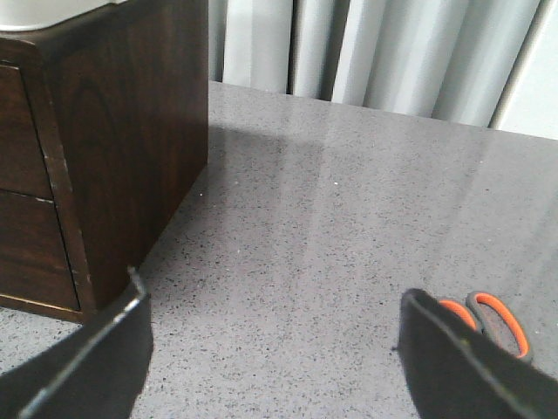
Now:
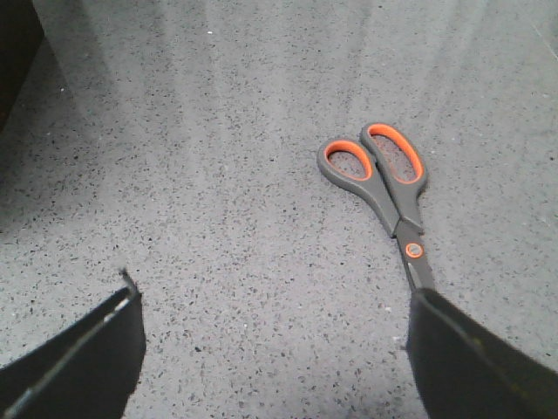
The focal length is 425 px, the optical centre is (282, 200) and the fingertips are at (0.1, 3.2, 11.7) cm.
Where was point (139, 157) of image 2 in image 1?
[267, 274]
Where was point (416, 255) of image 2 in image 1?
out of view
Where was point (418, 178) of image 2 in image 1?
[522, 355]
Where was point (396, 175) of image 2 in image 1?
[500, 346]
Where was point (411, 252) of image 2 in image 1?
out of view
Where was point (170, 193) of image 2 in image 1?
[289, 311]
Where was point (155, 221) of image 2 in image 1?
[274, 333]
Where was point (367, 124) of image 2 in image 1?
[473, 291]
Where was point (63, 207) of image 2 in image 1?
[201, 302]
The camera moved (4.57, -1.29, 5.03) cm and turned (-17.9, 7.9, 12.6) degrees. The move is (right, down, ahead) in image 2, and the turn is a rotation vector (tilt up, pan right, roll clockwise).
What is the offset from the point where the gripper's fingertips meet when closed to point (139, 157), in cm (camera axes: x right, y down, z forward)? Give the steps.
In image 1: (267, 274)
Lens distortion: small
With the camera's turn undone = (267, 274) rotated by (17.9, -7.9, -12.6) degrees = (210, 149)
Parallax in x = 210 − 139 = 71 px
Pixels from centre = 210 − 282 = -72 px
Depth = (focal length × move right − pixels from centre × move ahead) / parallax = (425 × 4.57 − (-72) × 5.03) / 71 = (1942.25 − (-362.16)) / 71 = 2304.41 / 71 = 32.5 cm
Right of the camera = (x − centre x) × depth / focal length = (139 − 282) × 32.5 / 425 = -10.9 cm
Down from the camera = (y − centre y) × depth / focal length = (157 − 200) × 32.5 / 425 = -3.3 cm
Offset = (right, down, depth) − fingertips = (-10.9, -3.3, 32.5) − (0.1, 3.2, 11.7) = (-11.0, -6.5, 20.8) cm
Between the fingers? no
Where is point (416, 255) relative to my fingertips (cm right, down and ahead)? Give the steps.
In image 1: out of view, so can't triangulate
Depth ≈ 27.9 cm
Right of the camera = (x − centre x) × depth / focal length = (416 − 282) × 27.9 / 425 = 8.8 cm
Down from the camera = (y − centre y) × depth / focal length = (255 − 200) × 27.9 / 425 = 3.6 cm
Offset = (right, down, depth) − fingertips = (8.8, 3.6, 27.9) − (0.1, 3.2, 11.7) = (8.7, 0.4, 16.2) cm
Between the fingers? no
